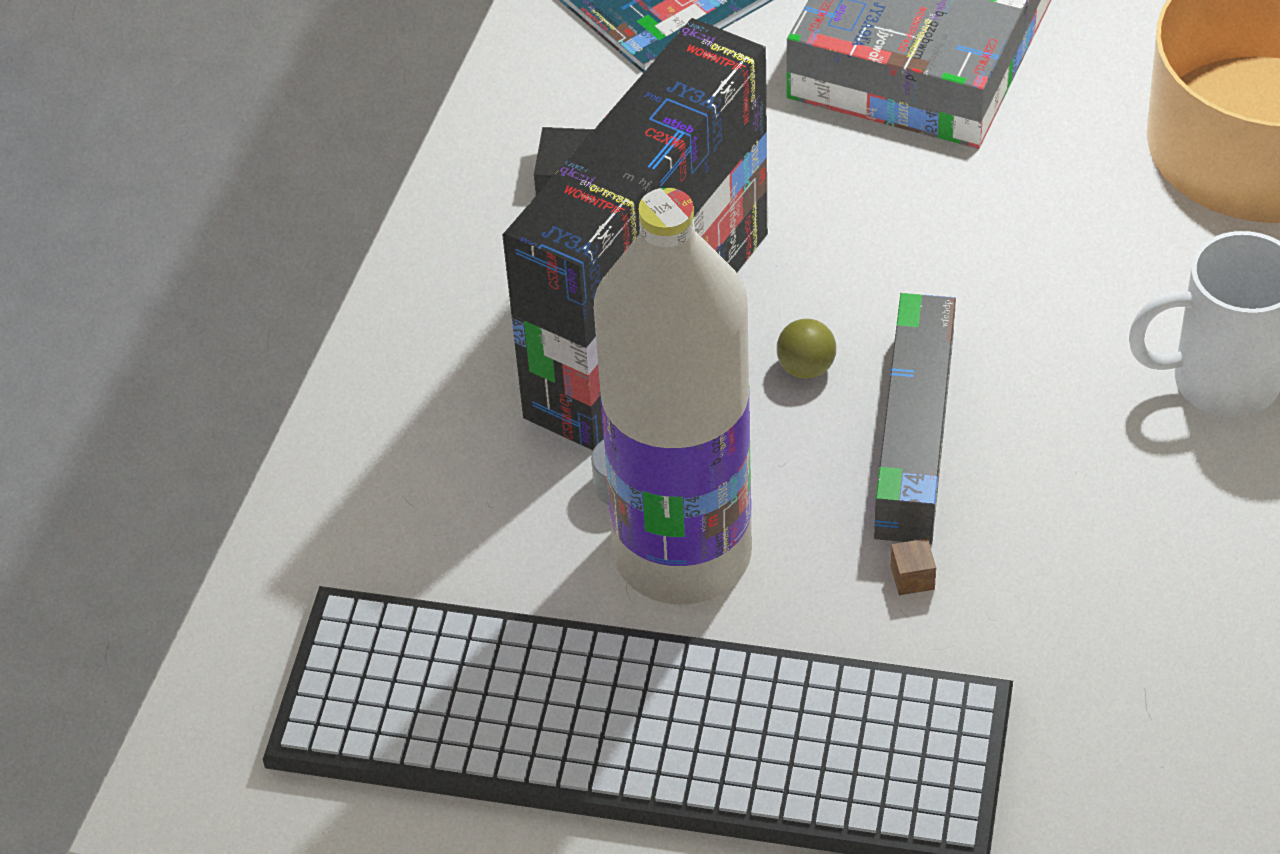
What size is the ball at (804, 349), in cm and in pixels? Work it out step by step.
True span ≈ 3.9 cm
Endpoints: (785, 369), (827, 327)
Span in the image = √((827 - 785)² + (369 - 327)²) = 59 px
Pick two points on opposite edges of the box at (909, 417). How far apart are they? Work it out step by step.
True span ≈ 3.7 cm
Endpoints: (886, 415), (944, 421)
Span in the image = √((944 - 886)² + (421 - 415)²) = 58 px
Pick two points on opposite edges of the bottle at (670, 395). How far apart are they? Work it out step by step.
True span ≈ 8.5 cm
Endpoints: (601, 397), (748, 394)
Span in the image = √((748 - 601)² + (397 - 394)²) = 147 px
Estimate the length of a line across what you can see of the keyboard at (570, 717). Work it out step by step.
True span ≈ 43.3 cm
Endpoints: (289, 679), (1000, 776)
Span in the image = √((1000 - 289)² + (776 - 679)²) = 718 px
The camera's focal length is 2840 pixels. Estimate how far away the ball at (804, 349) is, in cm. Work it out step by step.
Distance = focal length × true span / span in the image = 2840 × 3.9 / 59 = 187.7 cm
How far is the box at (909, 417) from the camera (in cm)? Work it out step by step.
Distance = focal length × true span / span in the image = 2840 × 3.7 / 58 = 181.2 cm
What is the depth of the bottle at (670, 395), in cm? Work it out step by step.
Distance = focal length × true span / span in the image = 2840 × 8.5 / 147 = 164.2 cm
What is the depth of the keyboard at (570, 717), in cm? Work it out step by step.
Distance = focal length × true span / span in the image = 2840 × 43.3 / 718 = 171.3 cm
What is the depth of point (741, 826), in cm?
165.3
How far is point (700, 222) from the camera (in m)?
1.854
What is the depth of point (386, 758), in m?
1.689
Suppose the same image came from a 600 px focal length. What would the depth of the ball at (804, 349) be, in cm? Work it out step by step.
Distance = focal length × true span / span in the image = 600 × 3.9 / 59 = 39.7 cm
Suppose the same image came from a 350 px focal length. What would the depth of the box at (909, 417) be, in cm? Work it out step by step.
Distance = focal length × true span / span in the image = 350 × 3.7 / 58 = 22.3 cm
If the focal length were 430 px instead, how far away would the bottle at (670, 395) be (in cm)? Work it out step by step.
Distance = focal length × true span / span in the image = 430 × 8.5 / 147 = 24.9 cm
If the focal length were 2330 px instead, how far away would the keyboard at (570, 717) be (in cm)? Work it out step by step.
Distance = focal length × true span / span in the image = 2330 × 43.3 / 718 = 140.5 cm
